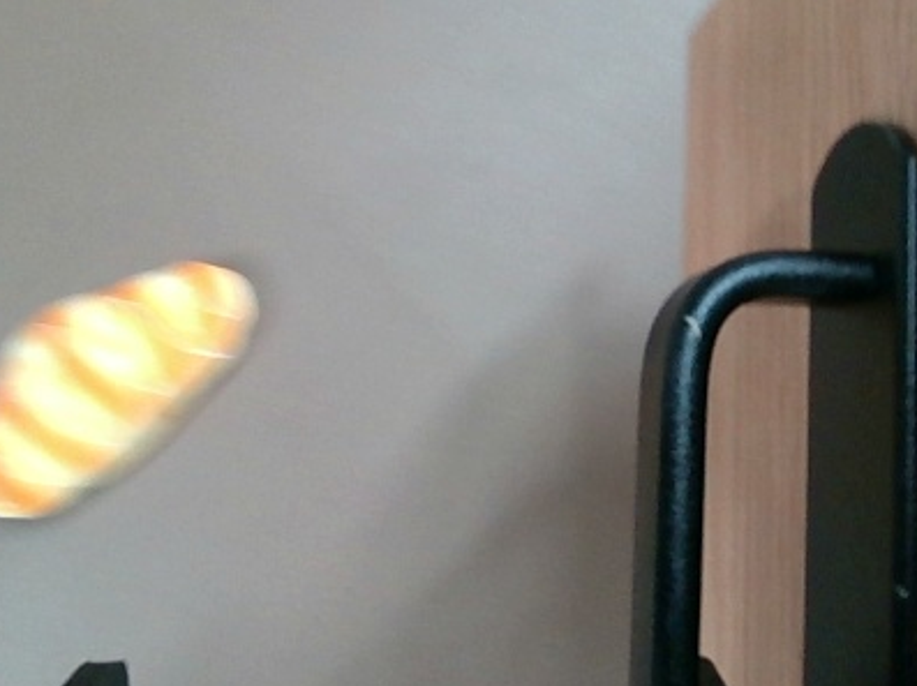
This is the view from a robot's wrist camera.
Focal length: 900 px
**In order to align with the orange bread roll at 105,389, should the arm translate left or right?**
Left, as far as I can tell.

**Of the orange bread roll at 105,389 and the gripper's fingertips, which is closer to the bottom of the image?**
The gripper's fingertips are closer to the bottom edge than the orange bread roll at 105,389.

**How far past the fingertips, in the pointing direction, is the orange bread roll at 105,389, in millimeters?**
182 millimeters.

